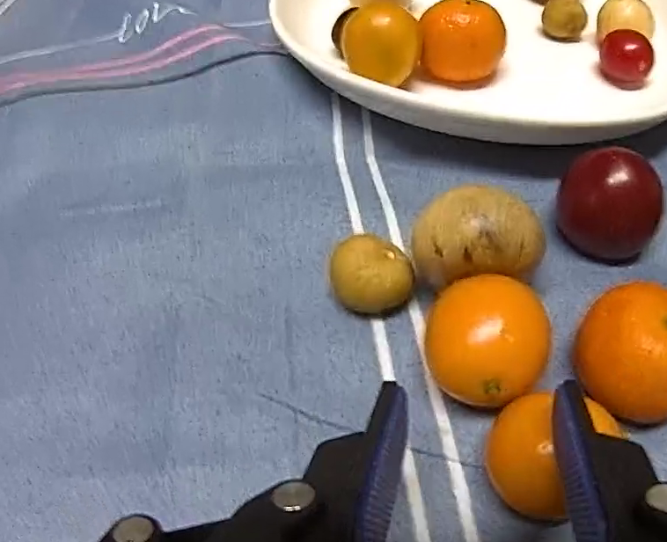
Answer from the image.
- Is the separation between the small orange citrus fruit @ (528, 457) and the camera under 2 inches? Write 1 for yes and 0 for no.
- 0
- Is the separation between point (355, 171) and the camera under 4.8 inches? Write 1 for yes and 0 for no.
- 0
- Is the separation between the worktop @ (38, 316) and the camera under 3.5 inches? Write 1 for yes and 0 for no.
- 0
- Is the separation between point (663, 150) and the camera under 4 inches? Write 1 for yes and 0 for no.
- 0
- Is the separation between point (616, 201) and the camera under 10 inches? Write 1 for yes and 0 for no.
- 1
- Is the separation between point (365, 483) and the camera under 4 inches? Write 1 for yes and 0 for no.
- 1
